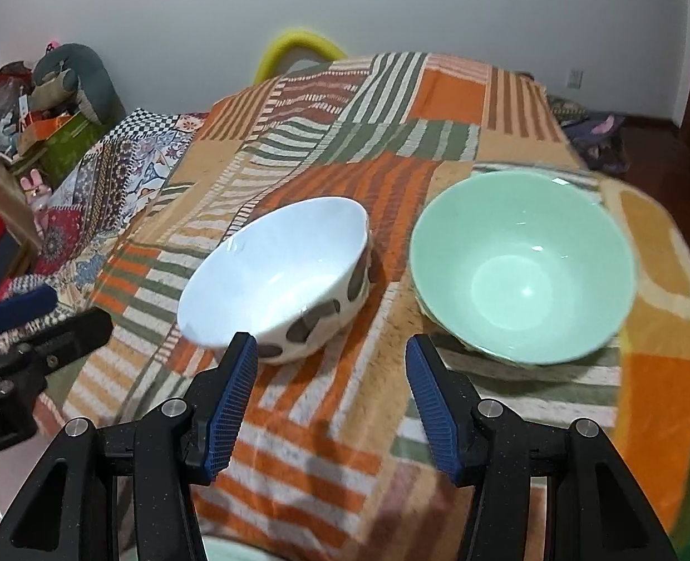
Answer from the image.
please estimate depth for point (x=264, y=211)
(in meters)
0.338
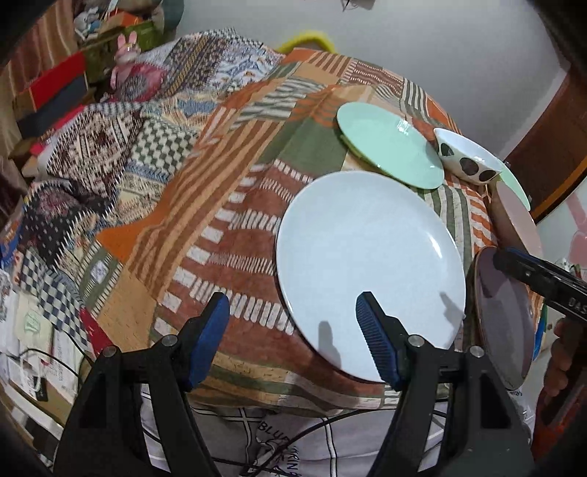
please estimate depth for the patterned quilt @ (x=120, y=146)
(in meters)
0.341
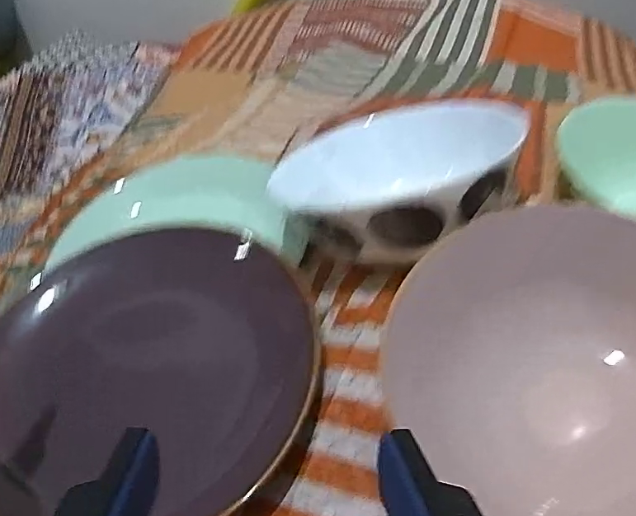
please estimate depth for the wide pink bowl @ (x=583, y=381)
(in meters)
0.194
